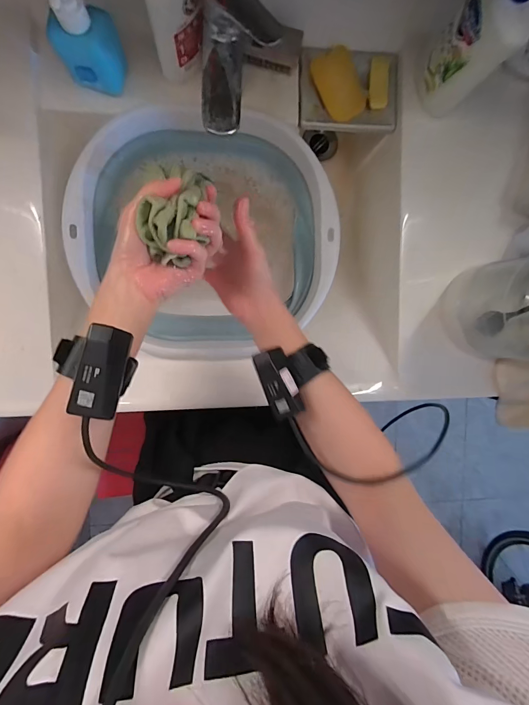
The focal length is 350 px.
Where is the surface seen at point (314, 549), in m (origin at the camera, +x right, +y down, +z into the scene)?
(0.029, 0.116, 0.208)

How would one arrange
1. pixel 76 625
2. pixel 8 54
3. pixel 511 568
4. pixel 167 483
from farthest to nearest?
pixel 511 568 → pixel 8 54 → pixel 167 483 → pixel 76 625

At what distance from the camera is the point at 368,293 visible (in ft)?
1.875

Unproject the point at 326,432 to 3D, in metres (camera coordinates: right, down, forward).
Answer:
(0.064, 0.083, 0.365)

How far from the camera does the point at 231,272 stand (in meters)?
0.409

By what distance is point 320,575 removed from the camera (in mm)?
197

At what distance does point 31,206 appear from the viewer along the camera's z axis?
49.0 centimetres

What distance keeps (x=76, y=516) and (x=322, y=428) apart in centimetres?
23.8

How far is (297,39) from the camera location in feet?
1.449

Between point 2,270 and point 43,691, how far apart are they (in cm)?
50.1

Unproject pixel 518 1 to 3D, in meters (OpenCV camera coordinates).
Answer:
(0.248, -0.343, 0.347)

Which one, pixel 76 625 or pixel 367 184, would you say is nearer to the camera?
pixel 76 625

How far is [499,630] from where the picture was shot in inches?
7.46

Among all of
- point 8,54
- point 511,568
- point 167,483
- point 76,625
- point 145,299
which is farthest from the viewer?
point 511,568

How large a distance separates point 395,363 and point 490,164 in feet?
1.101

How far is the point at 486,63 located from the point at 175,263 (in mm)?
405

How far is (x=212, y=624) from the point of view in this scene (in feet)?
0.584

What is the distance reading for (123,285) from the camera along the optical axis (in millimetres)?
307

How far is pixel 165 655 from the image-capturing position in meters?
0.156

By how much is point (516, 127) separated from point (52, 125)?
64.5cm

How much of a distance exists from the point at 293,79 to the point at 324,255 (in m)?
0.238

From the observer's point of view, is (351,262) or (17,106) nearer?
(17,106)

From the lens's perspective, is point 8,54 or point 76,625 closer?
point 76,625
